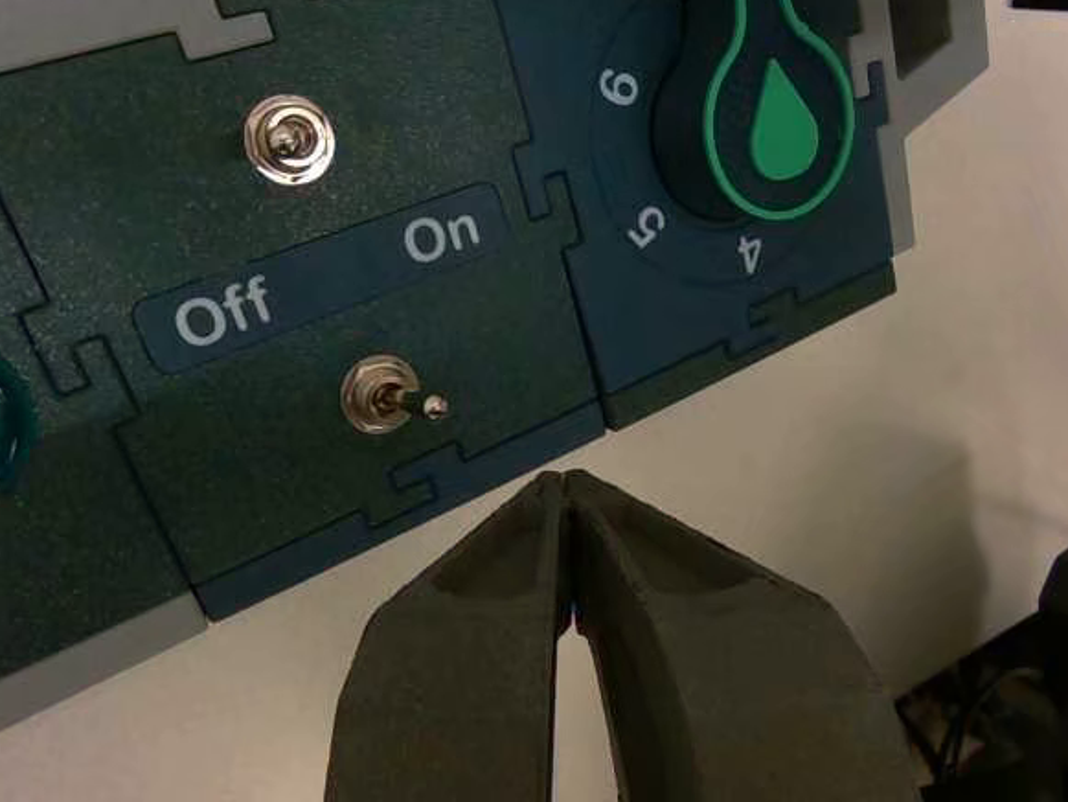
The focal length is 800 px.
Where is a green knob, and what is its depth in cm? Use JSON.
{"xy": [772, 94], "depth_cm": 17.0}
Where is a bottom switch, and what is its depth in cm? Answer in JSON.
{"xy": [375, 398], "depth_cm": 16.6}
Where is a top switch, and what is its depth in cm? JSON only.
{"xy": [285, 142], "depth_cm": 15.0}
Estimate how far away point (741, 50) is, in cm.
16.6
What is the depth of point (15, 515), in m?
0.14
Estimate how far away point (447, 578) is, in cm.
9.4
